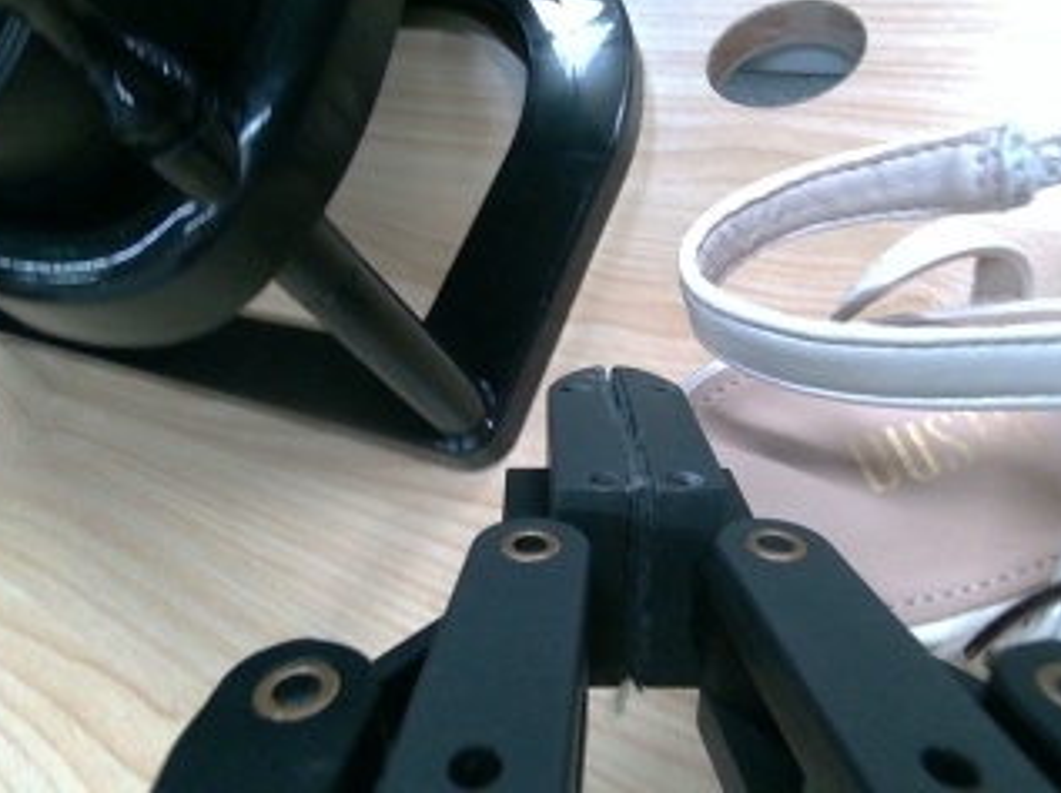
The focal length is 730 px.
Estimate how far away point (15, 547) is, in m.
0.252
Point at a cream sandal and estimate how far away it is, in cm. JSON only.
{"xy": [925, 433], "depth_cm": 16.5}
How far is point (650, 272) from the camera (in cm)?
21.4
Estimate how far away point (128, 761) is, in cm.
19.8
